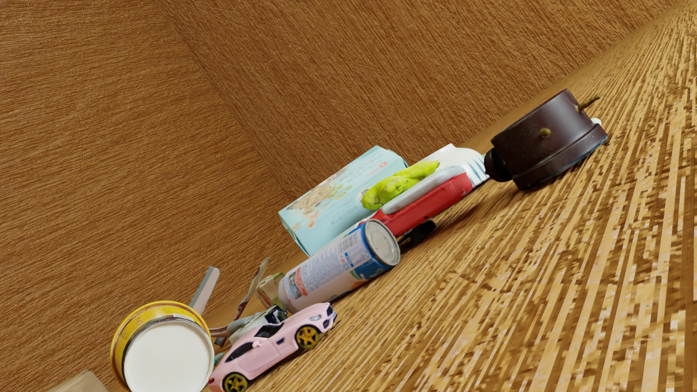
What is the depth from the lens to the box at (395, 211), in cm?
56.8
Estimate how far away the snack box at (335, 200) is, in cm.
66.4
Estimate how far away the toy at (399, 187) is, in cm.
60.6
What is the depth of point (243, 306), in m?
0.782
